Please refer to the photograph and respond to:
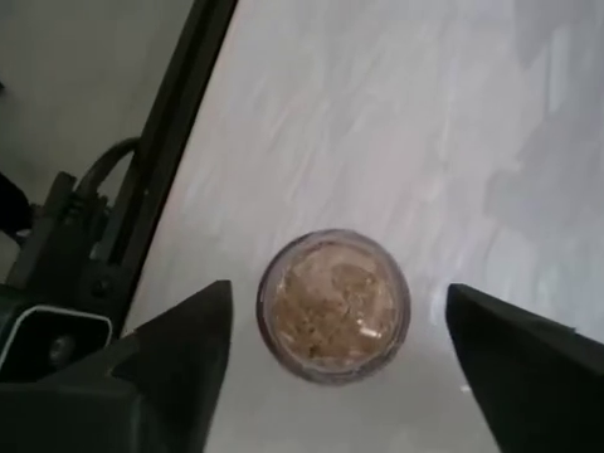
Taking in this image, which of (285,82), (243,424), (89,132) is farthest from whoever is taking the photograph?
(89,132)

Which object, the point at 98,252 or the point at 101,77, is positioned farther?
the point at 101,77

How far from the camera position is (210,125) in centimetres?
19.3

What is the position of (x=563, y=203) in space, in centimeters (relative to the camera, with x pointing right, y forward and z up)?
(10.7, 16.5, 1.0)

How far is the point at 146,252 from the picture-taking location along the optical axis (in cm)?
17.5

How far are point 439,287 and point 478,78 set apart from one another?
0.098m

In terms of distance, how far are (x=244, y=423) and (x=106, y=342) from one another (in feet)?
0.196

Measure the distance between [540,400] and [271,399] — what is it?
106mm

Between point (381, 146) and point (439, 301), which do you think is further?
point (381, 146)

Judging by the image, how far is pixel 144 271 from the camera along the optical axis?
174 mm

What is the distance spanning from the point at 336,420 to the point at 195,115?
0.480 ft

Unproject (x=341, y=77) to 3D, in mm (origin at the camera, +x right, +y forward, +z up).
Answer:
(19, 194, 71)

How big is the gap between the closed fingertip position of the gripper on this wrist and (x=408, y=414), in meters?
0.069

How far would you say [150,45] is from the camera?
1.148 metres

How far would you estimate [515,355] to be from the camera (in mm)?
77

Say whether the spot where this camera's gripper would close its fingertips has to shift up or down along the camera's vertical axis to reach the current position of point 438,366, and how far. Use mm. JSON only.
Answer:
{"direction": "down", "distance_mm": 34}

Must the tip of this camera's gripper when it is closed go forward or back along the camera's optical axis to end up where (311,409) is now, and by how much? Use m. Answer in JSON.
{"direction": "forward", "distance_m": 0.043}

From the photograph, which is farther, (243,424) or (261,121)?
(261,121)

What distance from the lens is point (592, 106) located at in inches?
6.91

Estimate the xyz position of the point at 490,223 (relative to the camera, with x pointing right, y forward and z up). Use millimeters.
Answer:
(77, 166, 1)

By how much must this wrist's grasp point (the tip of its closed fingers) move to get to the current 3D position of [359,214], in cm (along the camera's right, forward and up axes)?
(1.3, 6.4, 2.4)

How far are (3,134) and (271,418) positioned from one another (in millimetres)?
1318

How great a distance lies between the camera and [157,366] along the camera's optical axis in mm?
63

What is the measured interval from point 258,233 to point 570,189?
0.430ft

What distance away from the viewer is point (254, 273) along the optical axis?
0.170 meters

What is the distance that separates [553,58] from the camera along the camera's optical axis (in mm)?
183

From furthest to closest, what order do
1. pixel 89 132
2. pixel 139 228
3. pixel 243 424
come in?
pixel 89 132 > pixel 139 228 > pixel 243 424
